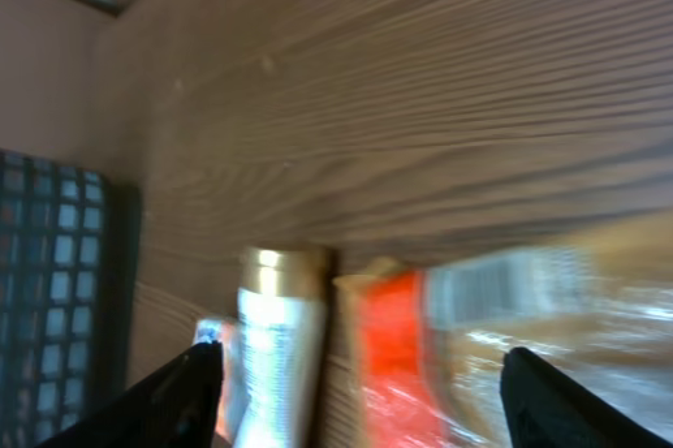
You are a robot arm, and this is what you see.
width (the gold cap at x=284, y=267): 3.0 cm
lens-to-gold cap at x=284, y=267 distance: 23.8 cm
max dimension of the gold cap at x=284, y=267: 4.8 cm
